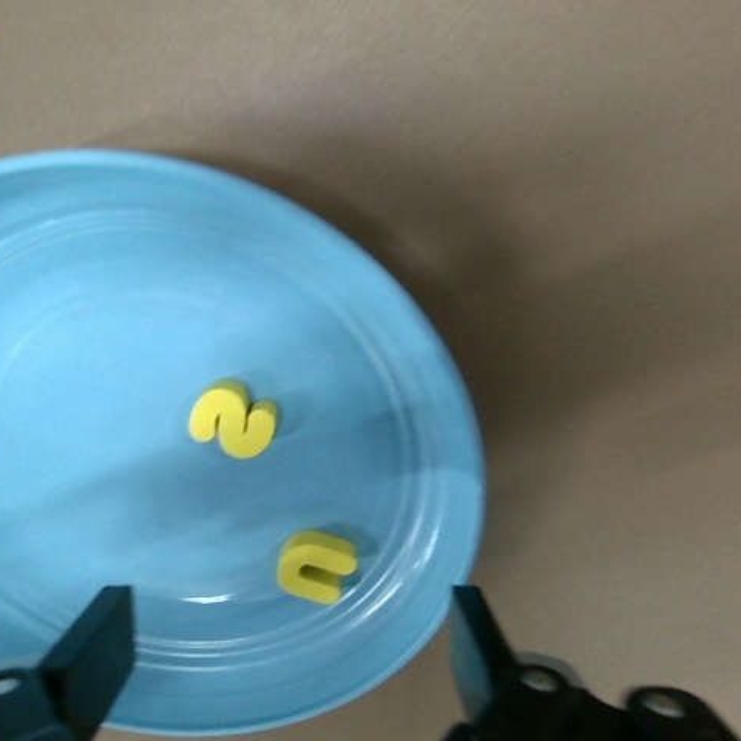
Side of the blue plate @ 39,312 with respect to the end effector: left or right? left
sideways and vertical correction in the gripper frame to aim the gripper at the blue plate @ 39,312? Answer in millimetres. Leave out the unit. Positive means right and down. -75, -80
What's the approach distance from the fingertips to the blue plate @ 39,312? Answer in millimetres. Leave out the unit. 17
